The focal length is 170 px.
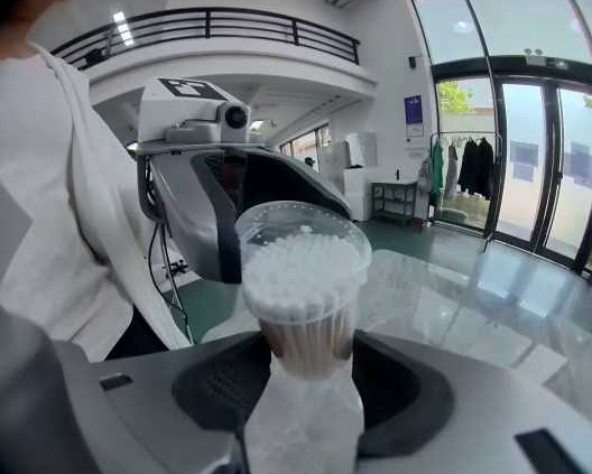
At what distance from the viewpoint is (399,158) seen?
2.436m

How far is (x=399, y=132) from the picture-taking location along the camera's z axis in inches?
89.70

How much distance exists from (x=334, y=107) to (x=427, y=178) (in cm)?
254.7

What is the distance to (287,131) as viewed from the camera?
4901 millimetres

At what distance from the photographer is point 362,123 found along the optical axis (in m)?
2.859

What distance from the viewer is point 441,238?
193.8 centimetres

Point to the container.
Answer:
[297,317]

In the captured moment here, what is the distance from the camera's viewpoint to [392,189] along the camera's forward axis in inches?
102.04

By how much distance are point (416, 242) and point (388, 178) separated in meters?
1.398

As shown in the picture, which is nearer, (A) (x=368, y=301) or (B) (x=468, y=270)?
(A) (x=368, y=301)

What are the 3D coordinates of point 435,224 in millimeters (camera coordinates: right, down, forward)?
(2384, -255, 2363)

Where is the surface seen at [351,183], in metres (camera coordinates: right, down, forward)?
(1.032, -1.032, 3.038)

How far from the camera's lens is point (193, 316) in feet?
4.839

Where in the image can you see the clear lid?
(299, 225)

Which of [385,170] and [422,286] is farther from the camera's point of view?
[385,170]

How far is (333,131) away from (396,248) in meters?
3.145

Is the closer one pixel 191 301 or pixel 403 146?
pixel 191 301

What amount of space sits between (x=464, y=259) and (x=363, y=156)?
2301 mm

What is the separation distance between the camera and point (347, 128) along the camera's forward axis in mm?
3229
